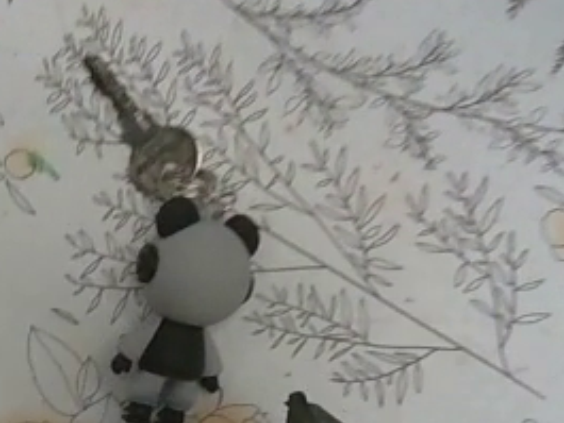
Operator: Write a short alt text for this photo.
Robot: Panda keychain with a key on a leaf-patterned surface
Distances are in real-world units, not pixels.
Operator: Measure point [424, 143] to point [35, 315], straight line. No need to be exact.
Robot: 11 centimeters
Operator: the depth at point [424, 143]? No need to be exact.
Robot: 23 centimeters
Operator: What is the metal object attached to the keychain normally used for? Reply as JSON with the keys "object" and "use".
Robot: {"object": "key", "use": "opening and closing a lock"}
Operator: In this picture, how far from the camera is the small panda charm near [188, 309]? No need to be exact.
Robot: 20 centimeters
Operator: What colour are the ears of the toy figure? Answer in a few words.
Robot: Black
Operator: What depth does the camera see the key near [135, 139] at? No need to be exact.
Robot: 22 centimeters
